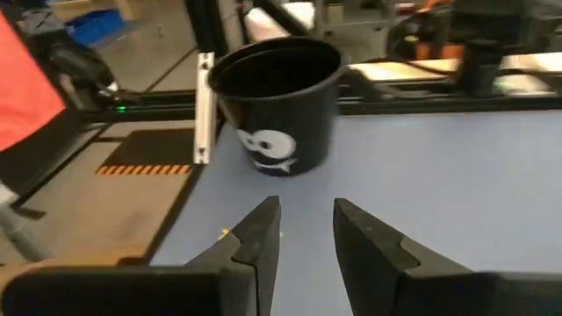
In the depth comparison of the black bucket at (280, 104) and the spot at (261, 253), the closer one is the spot at (261, 253).
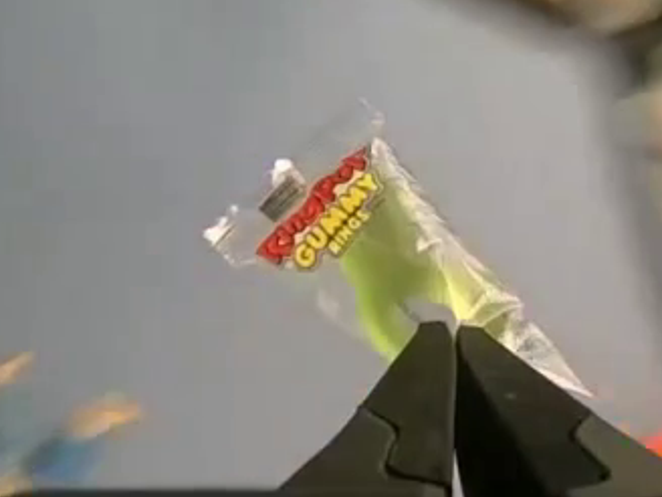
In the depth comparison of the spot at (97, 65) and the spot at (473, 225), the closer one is the spot at (97, 65).
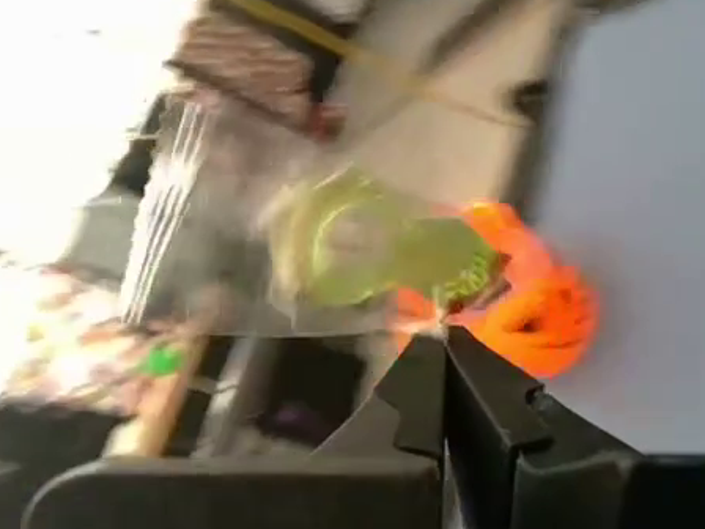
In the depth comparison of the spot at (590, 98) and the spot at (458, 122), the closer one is the spot at (590, 98).
